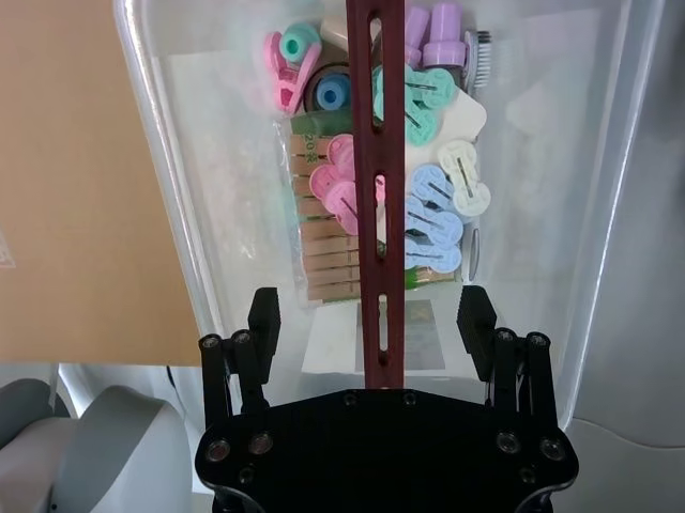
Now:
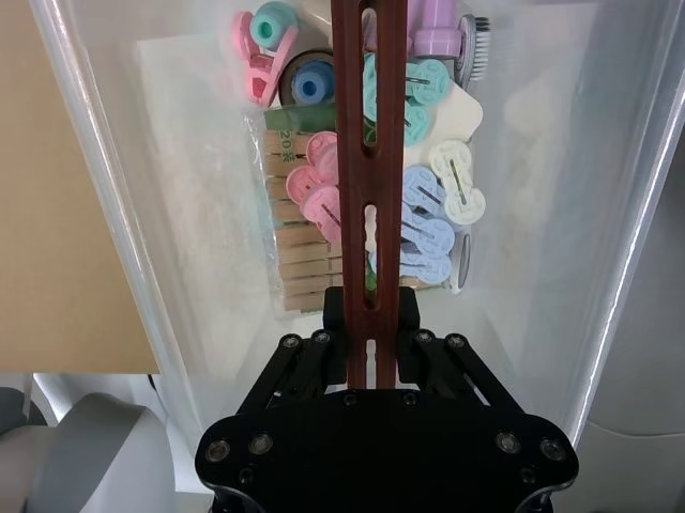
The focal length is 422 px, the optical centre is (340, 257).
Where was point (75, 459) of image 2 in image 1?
[97, 449]
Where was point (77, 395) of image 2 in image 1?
[99, 388]
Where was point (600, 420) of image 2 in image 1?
[616, 428]
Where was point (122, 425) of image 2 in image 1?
[141, 419]
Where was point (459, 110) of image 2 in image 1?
[464, 113]
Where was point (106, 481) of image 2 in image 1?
[126, 472]
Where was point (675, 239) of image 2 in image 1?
out of view
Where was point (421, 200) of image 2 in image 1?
[431, 195]
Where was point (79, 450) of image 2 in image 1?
[101, 441]
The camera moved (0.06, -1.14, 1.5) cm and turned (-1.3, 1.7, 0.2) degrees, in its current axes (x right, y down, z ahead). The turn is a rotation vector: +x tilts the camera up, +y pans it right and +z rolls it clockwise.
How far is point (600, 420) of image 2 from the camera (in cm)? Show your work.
Same point in image 1: (616, 428)
Lens distortion: small
Corrected for the turn = (616, 428) rotated by (1.3, -1.7, -0.2) degrees = (597, 413)
Disparity in y = 413 − 420 = -7 px, too small to triangulate
Depth by eye ≈ 113.9 cm
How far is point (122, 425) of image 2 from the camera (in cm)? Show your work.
Same point in image 1: (141, 419)
Lens distortion: small
Corrected for the turn = (141, 419) rotated by (1.3, -1.7, -0.2) degrees = (128, 411)
Disparity in y = 411 − 425 = -14 px
Pixels from centre = 411 − 257 = 154 px
Depth = (focal length × move down − pixels from centre × move ahead) ÷ disparity = (422 × (-1.14) − 154 × 1.5) ÷ (-14) = (-481.08 − 231) ÷ (-14) = -712.08 ÷ (-14) = 50.9 cm
